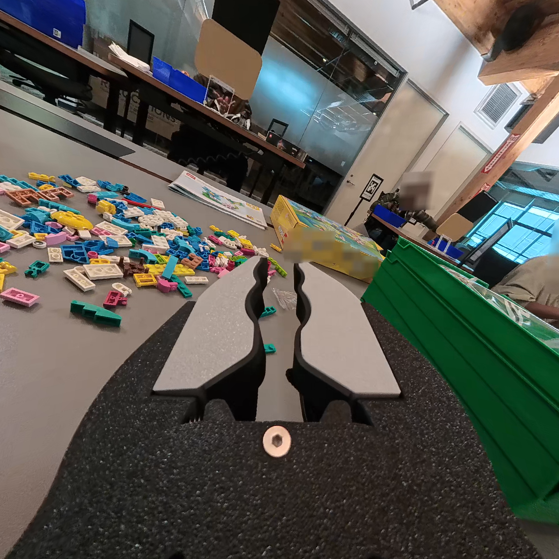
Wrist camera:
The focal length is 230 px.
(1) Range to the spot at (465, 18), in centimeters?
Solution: 292.8 cm.
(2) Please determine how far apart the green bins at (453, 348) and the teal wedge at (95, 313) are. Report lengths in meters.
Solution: 0.312 m.
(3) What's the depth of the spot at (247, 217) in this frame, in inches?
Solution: 19.7 in.
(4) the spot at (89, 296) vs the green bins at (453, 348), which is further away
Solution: The green bins at (453, 348).
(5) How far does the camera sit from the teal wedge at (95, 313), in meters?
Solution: 0.163 m.
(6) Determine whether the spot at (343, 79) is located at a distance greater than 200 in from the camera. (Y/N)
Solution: N.
